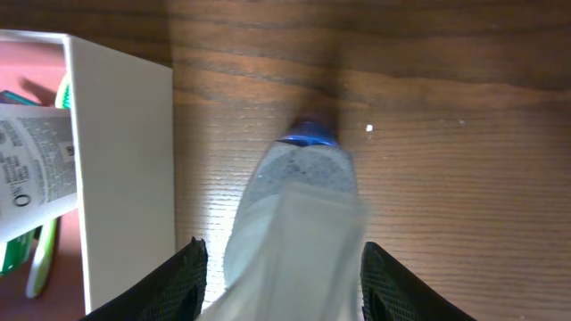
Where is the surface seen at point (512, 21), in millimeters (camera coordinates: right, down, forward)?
(146, -87, 182)

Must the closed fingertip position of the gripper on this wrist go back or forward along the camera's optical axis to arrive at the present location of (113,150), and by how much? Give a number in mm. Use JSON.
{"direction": "forward", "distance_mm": 50}

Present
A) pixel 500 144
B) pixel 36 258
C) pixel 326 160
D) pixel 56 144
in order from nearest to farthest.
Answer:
pixel 326 160
pixel 56 144
pixel 500 144
pixel 36 258

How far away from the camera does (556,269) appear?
202mm

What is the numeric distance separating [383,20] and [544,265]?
20.4 cm

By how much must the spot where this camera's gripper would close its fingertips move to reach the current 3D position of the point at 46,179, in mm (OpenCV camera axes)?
(-98, -26, 24)

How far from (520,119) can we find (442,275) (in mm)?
120

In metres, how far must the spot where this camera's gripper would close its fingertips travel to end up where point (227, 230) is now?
0.13

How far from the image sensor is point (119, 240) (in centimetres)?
15.3

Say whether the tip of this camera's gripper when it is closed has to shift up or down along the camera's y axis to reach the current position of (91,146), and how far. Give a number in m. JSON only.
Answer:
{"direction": "up", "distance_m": 0.041}

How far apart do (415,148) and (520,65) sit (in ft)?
0.27

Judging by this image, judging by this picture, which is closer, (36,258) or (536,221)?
(536,221)

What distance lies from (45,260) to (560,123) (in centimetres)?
38.6

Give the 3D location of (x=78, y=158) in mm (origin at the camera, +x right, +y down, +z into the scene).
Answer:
(-87, 0, 122)

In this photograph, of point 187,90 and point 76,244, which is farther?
point 76,244

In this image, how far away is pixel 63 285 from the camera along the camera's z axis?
235 mm

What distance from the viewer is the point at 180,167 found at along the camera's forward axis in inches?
8.41

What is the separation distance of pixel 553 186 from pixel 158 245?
0.890 feet

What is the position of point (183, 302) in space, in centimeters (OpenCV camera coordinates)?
(-3.1, 4.4, 8.8)

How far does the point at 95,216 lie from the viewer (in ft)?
0.44

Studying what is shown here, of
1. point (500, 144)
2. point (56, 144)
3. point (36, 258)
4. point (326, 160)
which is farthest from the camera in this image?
point (36, 258)

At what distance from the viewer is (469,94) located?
190mm

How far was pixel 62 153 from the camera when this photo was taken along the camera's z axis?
0.416 ft

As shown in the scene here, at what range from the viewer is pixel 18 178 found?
0.11m

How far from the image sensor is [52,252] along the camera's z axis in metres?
0.23

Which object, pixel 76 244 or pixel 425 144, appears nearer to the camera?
pixel 425 144

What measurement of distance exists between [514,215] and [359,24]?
169mm
